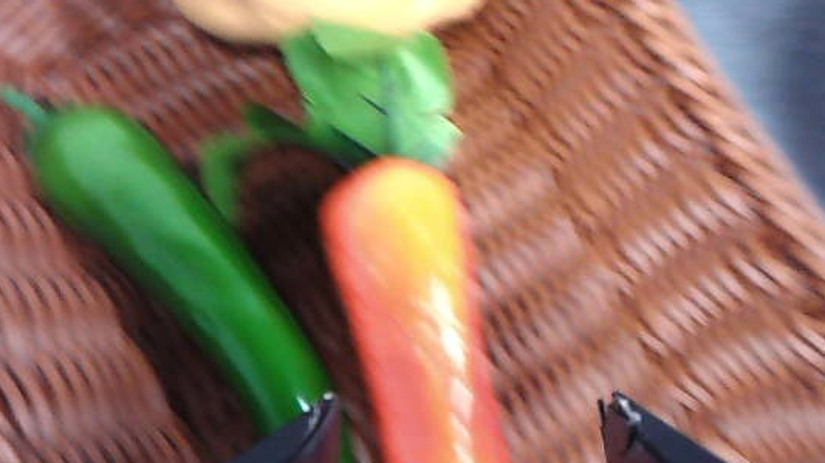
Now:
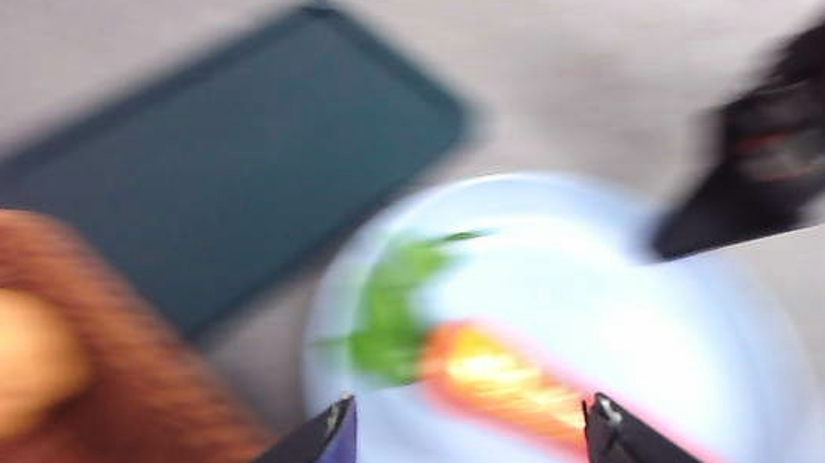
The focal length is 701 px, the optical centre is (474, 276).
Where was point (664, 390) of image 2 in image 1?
out of view
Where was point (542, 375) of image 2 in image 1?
out of view
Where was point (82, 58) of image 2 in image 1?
out of view
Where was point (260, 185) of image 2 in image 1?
out of view
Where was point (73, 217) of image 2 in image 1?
out of view
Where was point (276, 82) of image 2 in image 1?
out of view
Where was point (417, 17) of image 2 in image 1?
out of view
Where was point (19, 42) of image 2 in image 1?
out of view
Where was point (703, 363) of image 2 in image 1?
out of view
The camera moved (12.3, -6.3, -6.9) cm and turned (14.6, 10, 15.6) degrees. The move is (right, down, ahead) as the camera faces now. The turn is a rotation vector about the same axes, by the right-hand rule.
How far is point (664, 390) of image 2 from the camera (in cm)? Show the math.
Match in image 1: out of view, so can't triangulate
Depth ≈ 37.7 cm
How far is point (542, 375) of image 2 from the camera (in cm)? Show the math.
Match in image 1: out of view, so can't triangulate
Depth ≈ 37.1 cm
